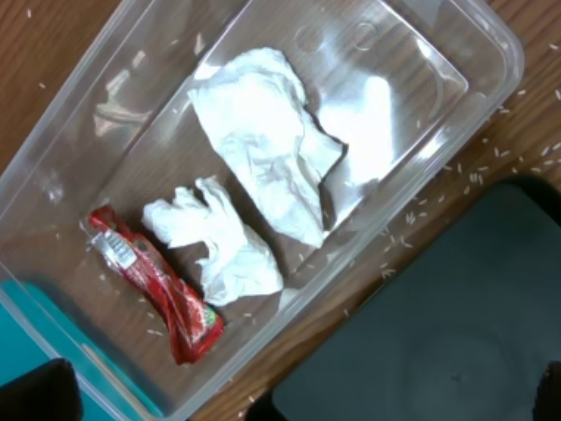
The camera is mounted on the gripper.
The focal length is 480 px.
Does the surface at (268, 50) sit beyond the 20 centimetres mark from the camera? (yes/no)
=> Yes
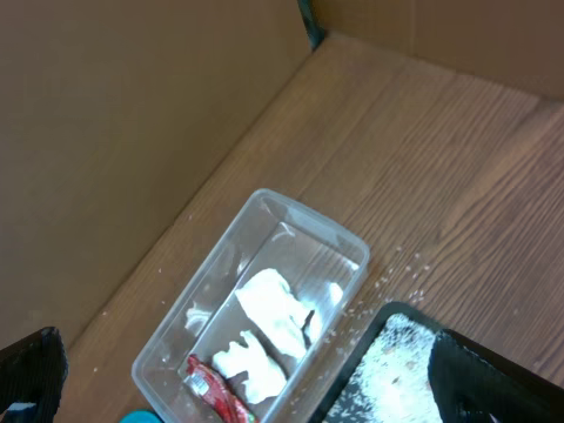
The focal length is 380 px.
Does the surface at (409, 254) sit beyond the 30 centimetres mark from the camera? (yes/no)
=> Yes
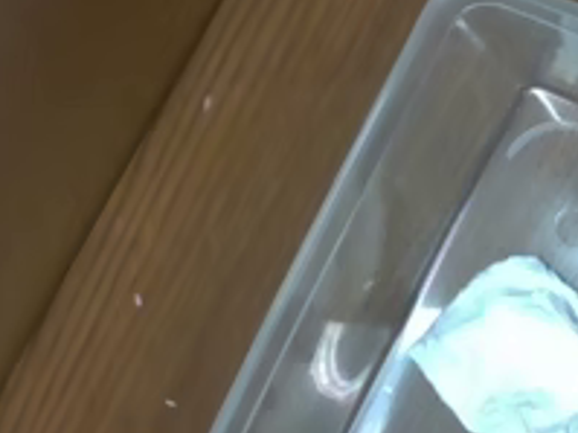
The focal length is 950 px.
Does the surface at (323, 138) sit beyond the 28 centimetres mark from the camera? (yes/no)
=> Yes
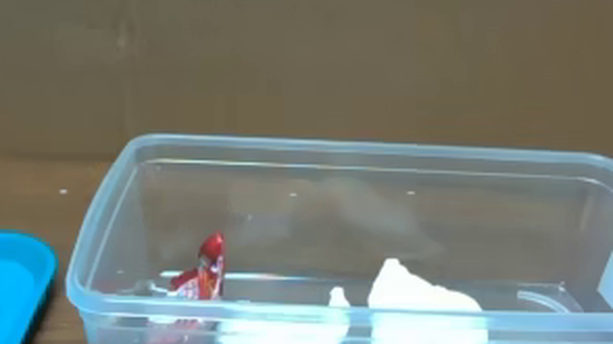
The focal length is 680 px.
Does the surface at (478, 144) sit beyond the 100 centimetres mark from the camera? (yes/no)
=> No
